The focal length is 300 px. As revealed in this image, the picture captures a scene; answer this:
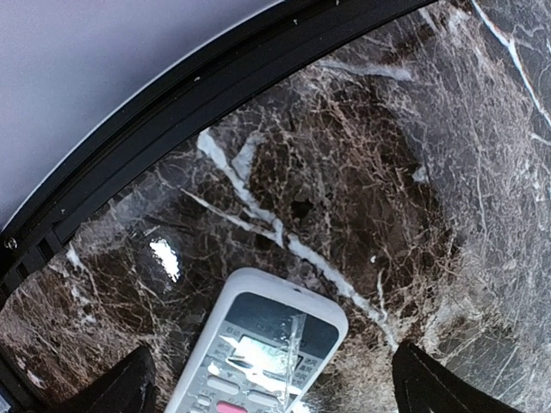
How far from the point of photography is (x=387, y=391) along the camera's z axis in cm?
13.2

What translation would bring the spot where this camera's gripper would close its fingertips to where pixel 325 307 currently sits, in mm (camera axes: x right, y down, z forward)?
(20, -15, 17)

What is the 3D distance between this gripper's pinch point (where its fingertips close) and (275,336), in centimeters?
1.5

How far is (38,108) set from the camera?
0.358 feet

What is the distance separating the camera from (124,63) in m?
0.114

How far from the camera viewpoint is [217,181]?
115mm

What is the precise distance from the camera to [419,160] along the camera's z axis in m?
0.116

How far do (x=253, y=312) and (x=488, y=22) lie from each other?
18.8 centimetres

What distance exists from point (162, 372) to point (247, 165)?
11.1 cm

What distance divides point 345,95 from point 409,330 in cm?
11.5

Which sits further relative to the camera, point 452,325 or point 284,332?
point 452,325

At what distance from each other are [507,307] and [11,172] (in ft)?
0.955

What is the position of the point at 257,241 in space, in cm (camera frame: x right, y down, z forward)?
(-0.4, 1.4, 11.9)

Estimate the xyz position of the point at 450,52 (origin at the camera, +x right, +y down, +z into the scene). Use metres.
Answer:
(0.088, -0.075, 0.110)

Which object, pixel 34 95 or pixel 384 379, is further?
pixel 384 379

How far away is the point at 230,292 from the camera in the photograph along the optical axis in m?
0.106

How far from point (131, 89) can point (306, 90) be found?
8.0cm

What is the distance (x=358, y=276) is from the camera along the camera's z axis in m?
0.122

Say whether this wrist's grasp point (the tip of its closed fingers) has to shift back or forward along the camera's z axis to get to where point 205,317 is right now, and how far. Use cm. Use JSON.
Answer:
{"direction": "forward", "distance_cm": 3.1}

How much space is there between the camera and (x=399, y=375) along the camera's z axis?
3.37 inches

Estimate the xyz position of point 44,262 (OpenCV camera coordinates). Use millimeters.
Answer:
(-114, 28, 118)

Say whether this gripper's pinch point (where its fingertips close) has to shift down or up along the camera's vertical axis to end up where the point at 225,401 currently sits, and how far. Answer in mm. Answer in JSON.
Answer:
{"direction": "down", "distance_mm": 32}

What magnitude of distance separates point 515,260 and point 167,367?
7.75 inches

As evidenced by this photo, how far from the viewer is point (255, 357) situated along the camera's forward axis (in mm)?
108
